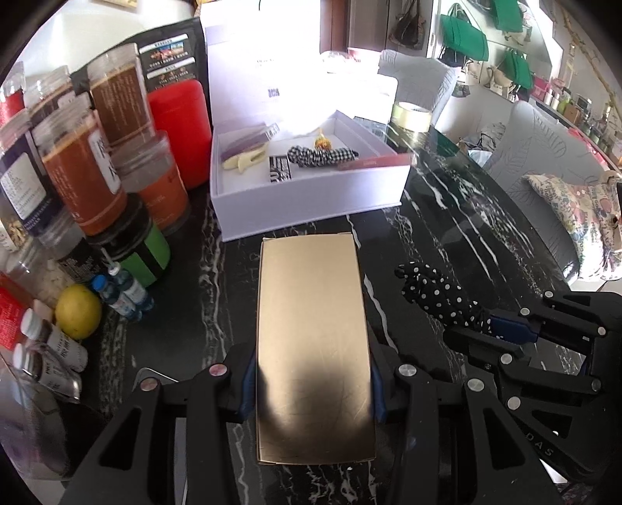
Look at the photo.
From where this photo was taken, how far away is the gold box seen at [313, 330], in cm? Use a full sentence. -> The range from the camera to the gold box seen at [313, 330] is 9.1 cm.
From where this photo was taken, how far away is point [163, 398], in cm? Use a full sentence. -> The range from the camera to point [163, 398] is 6.2 cm.
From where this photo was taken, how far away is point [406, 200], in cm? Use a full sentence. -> The range from the camera to point [406, 200] is 29.5 cm.
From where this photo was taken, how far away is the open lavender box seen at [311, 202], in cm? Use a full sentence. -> The range from the camera to the open lavender box seen at [311, 202] is 24.5 cm.
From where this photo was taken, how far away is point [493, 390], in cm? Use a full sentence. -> The range from the camera to point [493, 390] is 14.7 cm.
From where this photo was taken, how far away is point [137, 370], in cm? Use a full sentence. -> The range from the camera to point [137, 370] is 15.5 cm.
